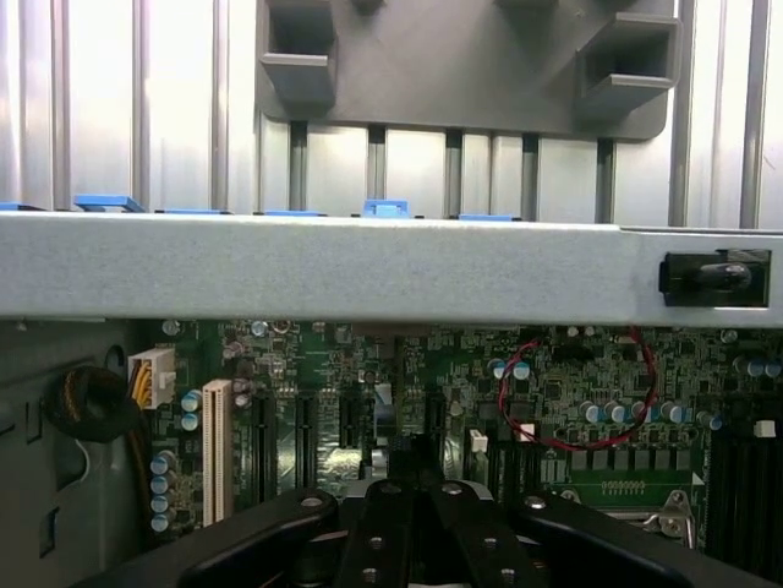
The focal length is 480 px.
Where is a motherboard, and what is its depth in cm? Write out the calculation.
Location: (319, 398)
Edges: (152, 429), (714, 437)
Apparent span = √((714 − 152)² + (437 − 429)²) = 562 px
True span ≈ 27.5 cm
Depth = focal length × true span / apparent span = 480 × 27.5 / 562 = 23.5 cm
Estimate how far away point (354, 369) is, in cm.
23.1
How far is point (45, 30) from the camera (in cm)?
23.5
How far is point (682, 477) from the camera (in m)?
0.24
